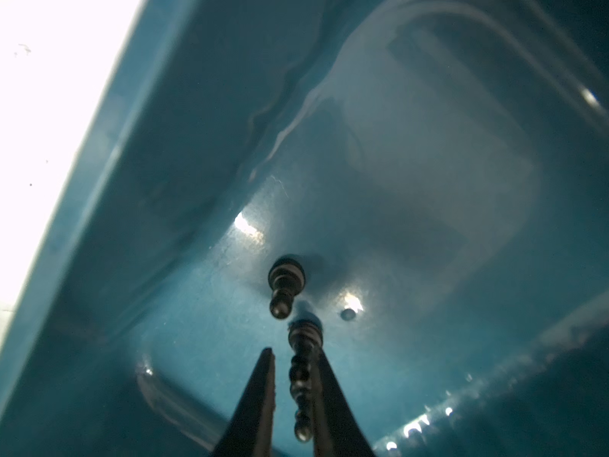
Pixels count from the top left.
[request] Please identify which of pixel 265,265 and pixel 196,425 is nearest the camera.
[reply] Pixel 265,265 is nearer.
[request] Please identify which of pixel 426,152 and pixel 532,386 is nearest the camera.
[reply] Pixel 426,152 is nearer.
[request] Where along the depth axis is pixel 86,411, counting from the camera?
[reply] Around 10.5 centimeters.
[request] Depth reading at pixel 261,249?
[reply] 10.7 centimeters.
